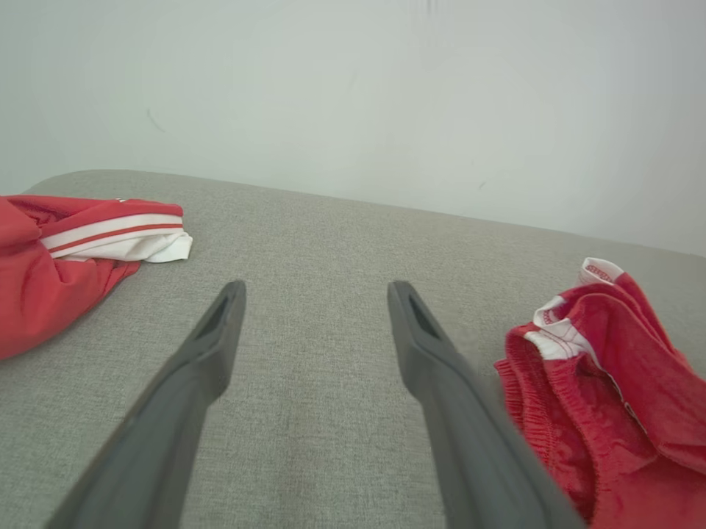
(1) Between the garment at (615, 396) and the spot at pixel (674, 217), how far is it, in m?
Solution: roughly 0.705 m
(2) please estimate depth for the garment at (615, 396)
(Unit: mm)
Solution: roughly 214 mm
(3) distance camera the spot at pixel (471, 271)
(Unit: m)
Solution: roughly 0.353 m
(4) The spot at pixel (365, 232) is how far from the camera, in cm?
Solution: roughly 37.6 cm
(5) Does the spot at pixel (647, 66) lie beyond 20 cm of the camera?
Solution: yes
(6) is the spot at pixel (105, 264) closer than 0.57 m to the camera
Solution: yes
